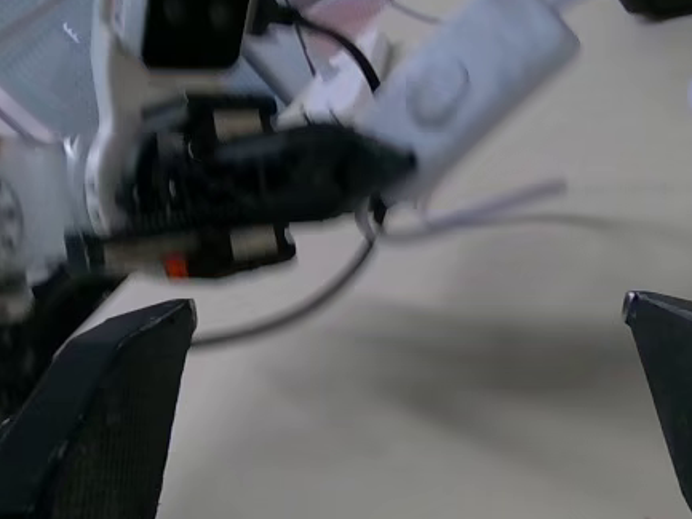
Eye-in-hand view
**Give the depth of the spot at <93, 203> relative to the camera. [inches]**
8.6 in

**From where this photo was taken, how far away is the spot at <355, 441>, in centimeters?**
30.3 cm

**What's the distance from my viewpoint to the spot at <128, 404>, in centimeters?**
7.4 cm

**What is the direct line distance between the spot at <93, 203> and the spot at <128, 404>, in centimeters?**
16.0 cm

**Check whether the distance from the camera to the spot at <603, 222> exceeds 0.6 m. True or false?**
false

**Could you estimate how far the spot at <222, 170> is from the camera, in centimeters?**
18.5 cm

